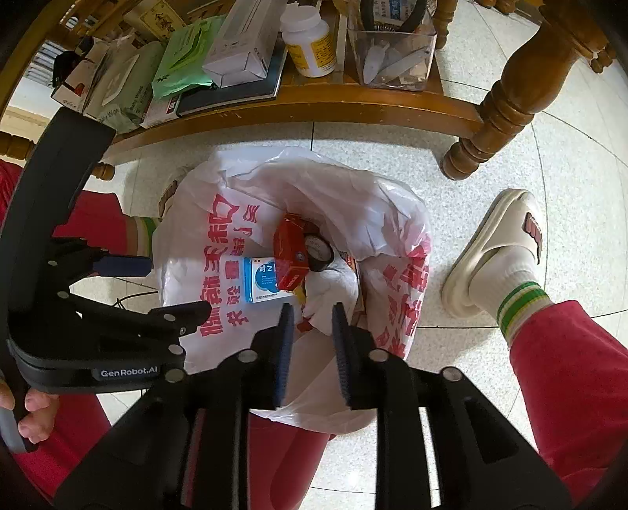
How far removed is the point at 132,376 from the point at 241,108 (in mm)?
287

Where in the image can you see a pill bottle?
[309,43]

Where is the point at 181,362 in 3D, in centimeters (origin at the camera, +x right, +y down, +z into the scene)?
(-5.8, 4.8, 8.6)

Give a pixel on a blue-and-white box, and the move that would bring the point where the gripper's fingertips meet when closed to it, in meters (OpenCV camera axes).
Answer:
[263, 278], offset (-0.069, -0.001, 0.190)

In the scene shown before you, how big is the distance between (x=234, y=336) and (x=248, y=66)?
309mm

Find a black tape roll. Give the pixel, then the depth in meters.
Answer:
(320, 251), 0.333 meters

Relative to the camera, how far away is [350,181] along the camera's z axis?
171 mm

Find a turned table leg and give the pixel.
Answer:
[499, 106]

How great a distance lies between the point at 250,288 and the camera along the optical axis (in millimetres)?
308

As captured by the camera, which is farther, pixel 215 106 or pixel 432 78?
pixel 215 106

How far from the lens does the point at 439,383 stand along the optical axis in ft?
0.208

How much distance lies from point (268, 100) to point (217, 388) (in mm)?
280

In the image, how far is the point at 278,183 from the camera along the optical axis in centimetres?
19.9

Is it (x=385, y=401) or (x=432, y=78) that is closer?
(x=385, y=401)

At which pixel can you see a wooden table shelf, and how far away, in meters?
[314, 101], 0.229 meters

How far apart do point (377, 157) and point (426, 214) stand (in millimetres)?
266

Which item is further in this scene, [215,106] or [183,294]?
[215,106]

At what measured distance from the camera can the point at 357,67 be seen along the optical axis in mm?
198

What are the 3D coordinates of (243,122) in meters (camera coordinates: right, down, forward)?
(-0.096, -0.174, 0.282)

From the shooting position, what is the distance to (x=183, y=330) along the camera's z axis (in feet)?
0.379

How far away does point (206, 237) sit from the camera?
0.777 feet

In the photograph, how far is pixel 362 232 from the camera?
240mm

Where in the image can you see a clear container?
(393, 51)
